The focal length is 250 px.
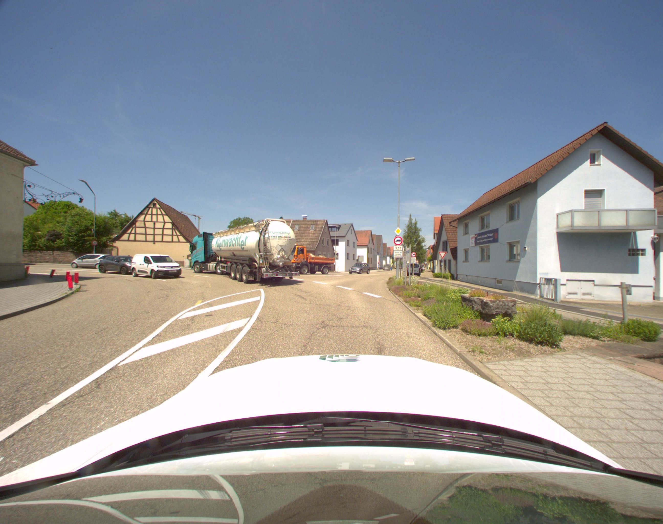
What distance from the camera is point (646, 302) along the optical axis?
12944 mm

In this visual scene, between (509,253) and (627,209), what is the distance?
5.58 metres

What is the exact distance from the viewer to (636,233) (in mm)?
13122

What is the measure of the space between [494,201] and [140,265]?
86.6ft

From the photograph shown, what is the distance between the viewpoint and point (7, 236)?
1380cm

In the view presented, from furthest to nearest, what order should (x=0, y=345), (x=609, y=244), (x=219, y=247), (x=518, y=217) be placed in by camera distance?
(x=219, y=247) → (x=518, y=217) → (x=609, y=244) → (x=0, y=345)

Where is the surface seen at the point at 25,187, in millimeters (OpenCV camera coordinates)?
(-18629, -4303, 14898)

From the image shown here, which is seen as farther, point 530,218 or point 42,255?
point 42,255

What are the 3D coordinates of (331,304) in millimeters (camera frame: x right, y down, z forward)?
(-147, 1506, 8529)

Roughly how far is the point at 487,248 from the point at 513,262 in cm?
424

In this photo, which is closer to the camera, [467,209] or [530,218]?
[530,218]

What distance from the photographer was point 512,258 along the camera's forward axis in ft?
54.7

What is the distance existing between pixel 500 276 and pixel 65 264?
45.7 metres

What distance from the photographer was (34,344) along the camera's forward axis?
465 centimetres

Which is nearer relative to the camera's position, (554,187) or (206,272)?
(554,187)

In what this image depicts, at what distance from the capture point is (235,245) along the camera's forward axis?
55.9ft

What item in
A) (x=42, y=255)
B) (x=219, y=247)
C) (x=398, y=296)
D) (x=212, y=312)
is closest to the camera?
(x=212, y=312)

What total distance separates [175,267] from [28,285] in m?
6.99

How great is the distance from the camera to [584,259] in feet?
44.0

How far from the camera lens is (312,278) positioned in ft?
63.1

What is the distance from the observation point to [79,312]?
7.37 metres

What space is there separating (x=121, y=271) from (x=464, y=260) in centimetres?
3093

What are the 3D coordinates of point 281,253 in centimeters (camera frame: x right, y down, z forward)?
(-307, -40, 1394)
